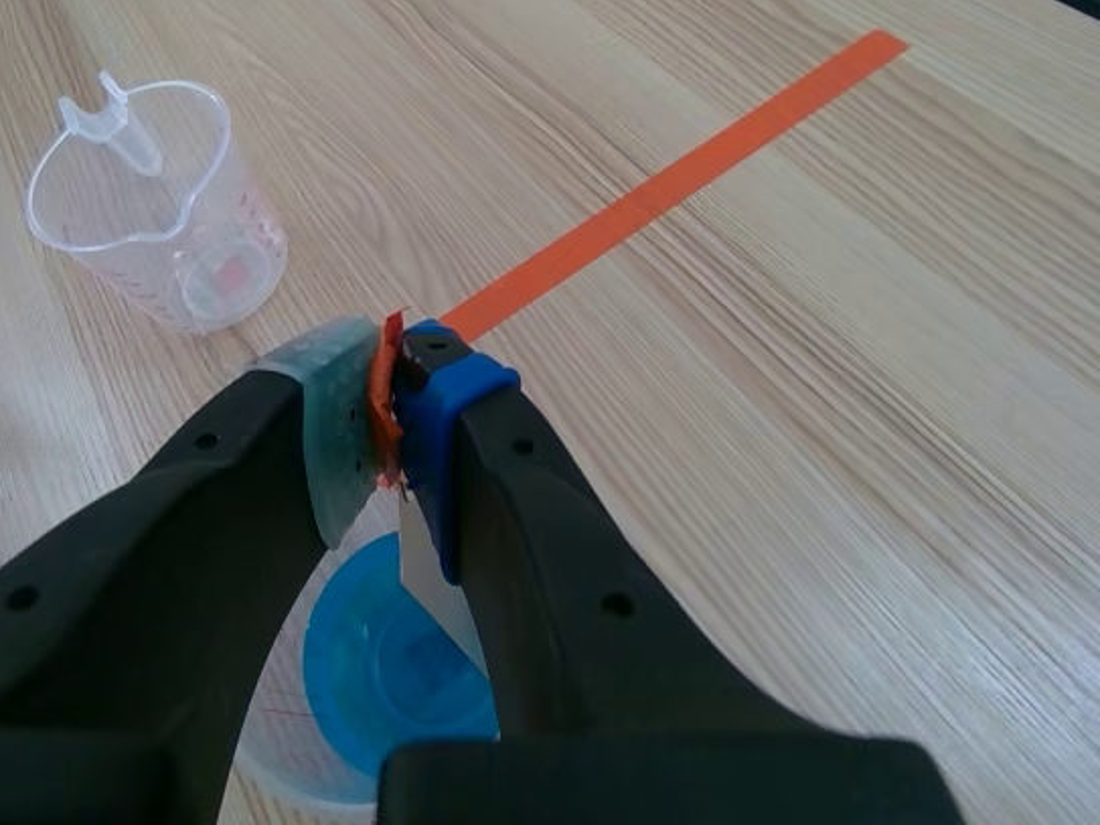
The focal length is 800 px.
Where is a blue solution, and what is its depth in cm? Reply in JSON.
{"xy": [391, 682], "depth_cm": 26.6}
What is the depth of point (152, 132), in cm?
36.2
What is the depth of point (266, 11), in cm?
50.7
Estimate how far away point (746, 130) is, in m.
0.370
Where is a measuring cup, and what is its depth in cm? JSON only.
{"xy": [142, 191], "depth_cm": 37.5}
